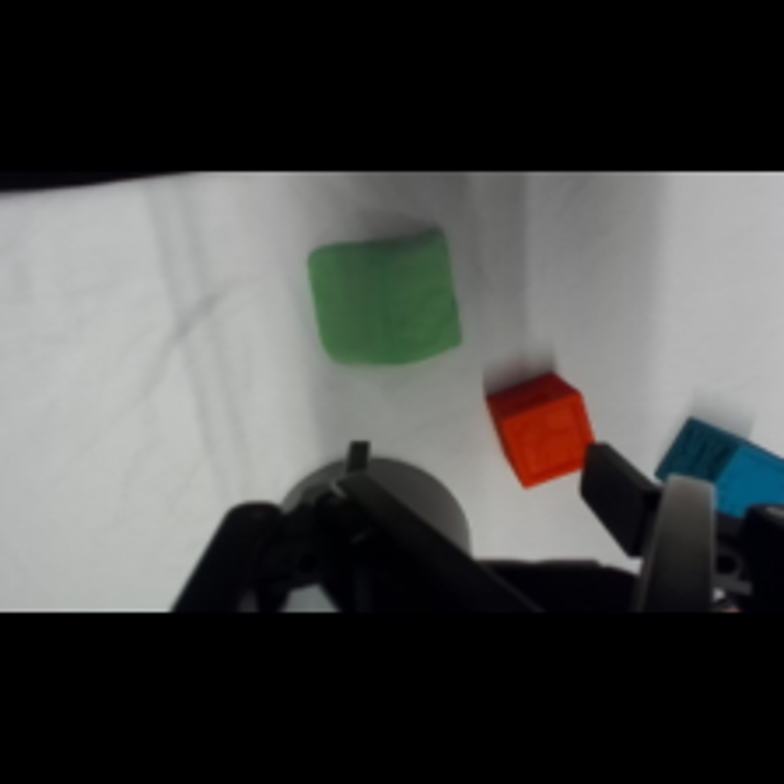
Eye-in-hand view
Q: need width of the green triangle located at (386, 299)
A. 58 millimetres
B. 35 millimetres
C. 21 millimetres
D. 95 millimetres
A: D
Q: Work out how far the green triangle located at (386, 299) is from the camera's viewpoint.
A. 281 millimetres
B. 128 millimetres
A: A
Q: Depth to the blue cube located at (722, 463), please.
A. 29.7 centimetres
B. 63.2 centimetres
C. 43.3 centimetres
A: A
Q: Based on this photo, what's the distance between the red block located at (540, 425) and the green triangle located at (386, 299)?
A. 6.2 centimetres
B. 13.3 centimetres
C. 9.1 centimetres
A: B
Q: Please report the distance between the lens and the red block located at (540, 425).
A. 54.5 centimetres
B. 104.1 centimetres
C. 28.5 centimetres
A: C
